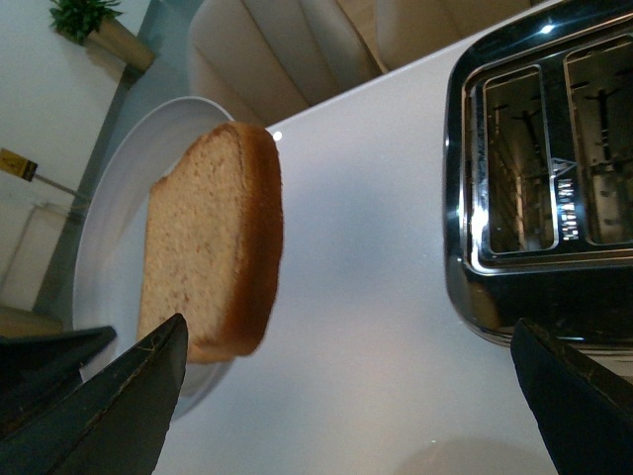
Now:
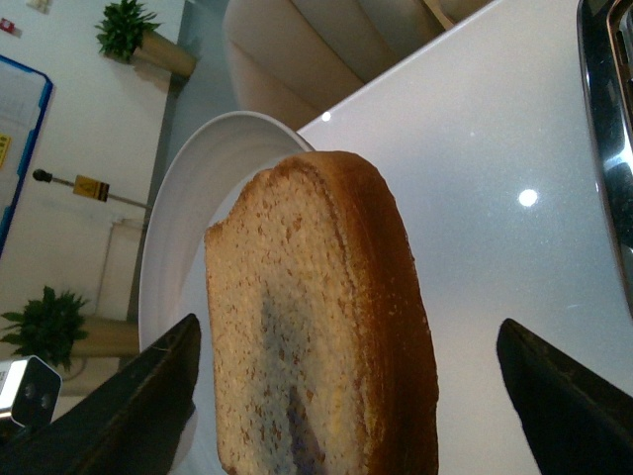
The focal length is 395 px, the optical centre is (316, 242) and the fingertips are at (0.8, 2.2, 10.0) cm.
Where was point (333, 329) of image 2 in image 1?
[230, 215]
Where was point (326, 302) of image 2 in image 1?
[229, 202]
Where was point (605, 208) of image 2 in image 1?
[444, 245]
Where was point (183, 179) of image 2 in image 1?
[132, 154]
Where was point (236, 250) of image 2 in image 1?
[176, 192]
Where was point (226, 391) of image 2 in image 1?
[151, 299]
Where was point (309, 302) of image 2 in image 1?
[219, 206]
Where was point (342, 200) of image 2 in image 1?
[247, 145]
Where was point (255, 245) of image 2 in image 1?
[191, 184]
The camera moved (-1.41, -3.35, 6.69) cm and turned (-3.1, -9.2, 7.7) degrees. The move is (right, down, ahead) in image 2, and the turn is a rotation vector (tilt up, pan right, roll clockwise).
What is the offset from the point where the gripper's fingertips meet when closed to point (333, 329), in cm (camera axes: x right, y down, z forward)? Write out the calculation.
In image 1: (230, 215)
Lens distortion: small
Corrected for the turn = (230, 215) rotated by (3.1, 9.2, -7.7) degrees = (290, 202)
Disparity in y = 202 - 329 = -127 px
Pixels from centre = 202 - 242 = -40 px
Depth = (focal length * move down - pixels from centre * move ahead) / disparity = (395 * (-3.35) - (-40) * 6.69) / (-127) = (-1323.25 - (-267.6)) / (-127) = -1055.65 / (-127) = 8.3 cm
Right of the camera = (x - centre x) * depth / focal length = (333 - 316) * 8.3 / 395 = 0.4 cm
Down from the camera = (y - centre y) * depth / focal length = (329 - 242) * 8.3 / 395 = 1.8 cm
From the fingertips = (right, down, depth) - fingertips = (0.4, 1.8, 8.3) - (0.8, 2.2, 10.0) = (-0.4, -0.4, -1.7) cm
Would the fingertips close on that exact spot? maybe
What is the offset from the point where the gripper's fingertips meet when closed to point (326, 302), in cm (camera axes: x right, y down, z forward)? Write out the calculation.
In image 1: (229, 202)
Lens distortion: small
Corrected for the turn = (229, 202) rotated by (3.1, 9.2, -7.7) degrees = (287, 189)
Disparity in y = 189 - 302 = -113 px
Pixels from centre = 189 - 242 = -53 px
Depth = (focal length * move down - pixels from centre * move ahead) / disparity = (395 * (-3.35) - (-53) * 6.69) / (-113) = (-1323.25 - (-354.57)) / (-113) = -968.68 / (-113) = 8.6 cm
Right of the camera = (x - centre x) * depth / focal length = (326 - 316) * 8.6 / 395 = 0.2 cm
Down from the camera = (y - centre y) * depth / focal length = (302 - 242) * 8.6 / 395 = 1.3 cm
From the fingertips = (right, down, depth) - fingertips = (0.2, 1.3, 8.6) - (0.8, 2.2, 10.0) = (-0.6, -0.9, -1.4) cm
Would the fingertips close on that exact spot? maybe
